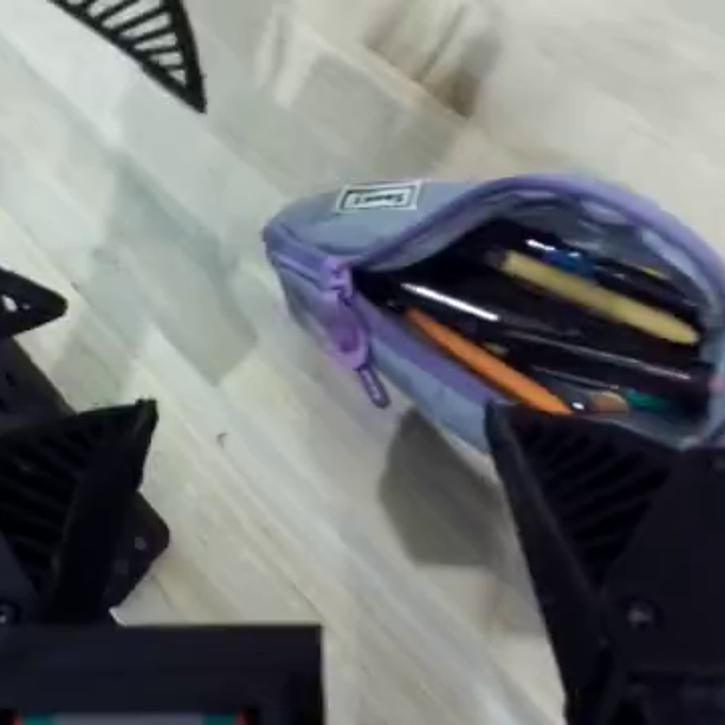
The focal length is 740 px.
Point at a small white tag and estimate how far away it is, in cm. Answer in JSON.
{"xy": [365, 198], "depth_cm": 34.3}
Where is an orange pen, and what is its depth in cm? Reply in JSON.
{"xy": [494, 371], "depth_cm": 30.5}
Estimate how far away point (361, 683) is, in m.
0.39
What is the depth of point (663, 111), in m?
0.34
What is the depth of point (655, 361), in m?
0.30
